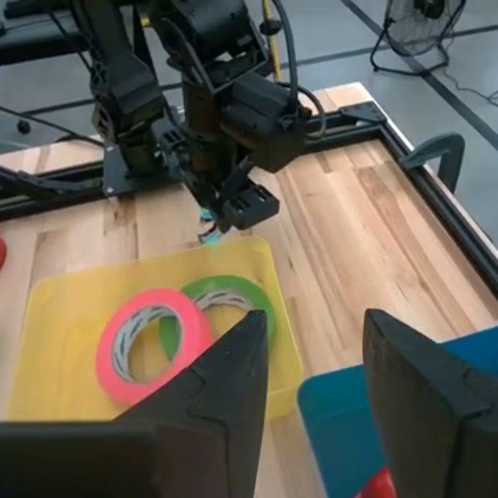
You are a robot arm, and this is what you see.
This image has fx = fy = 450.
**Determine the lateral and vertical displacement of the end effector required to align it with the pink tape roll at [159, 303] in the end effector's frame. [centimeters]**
Left 13.1 cm / down 15.5 cm

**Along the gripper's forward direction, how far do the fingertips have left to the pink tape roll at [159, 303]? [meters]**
~0.315 m

